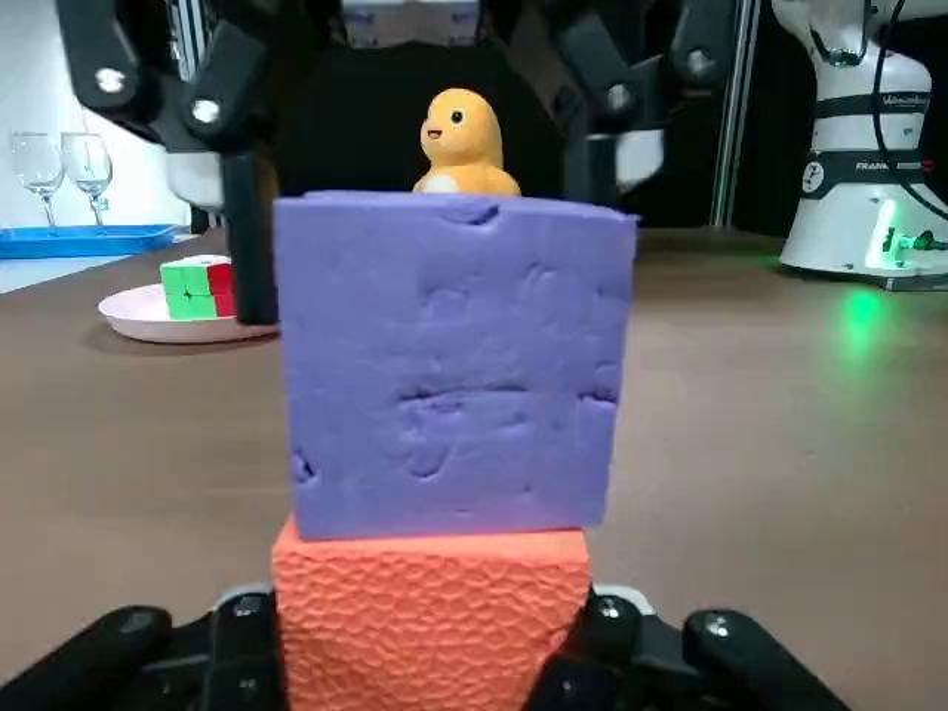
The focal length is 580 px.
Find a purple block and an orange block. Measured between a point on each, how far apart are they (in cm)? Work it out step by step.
Purple block: pixel (451, 363), depth ≈ 9.1 cm
Orange block: pixel (430, 584), depth ≈ 9.8 cm
Gap across the image ≈ 3.8 cm
Depth gap = 9.8 - 9.1 = 0.7 cm
Total distance = √(gap across the image² + depth gap²) = √(3.8² + 0.7²) = 3.9 cm
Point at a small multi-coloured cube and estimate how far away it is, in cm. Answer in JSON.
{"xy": [193, 283], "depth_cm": 46.4}
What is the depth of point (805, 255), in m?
0.715
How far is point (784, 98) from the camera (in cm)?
113.9
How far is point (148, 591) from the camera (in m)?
0.182
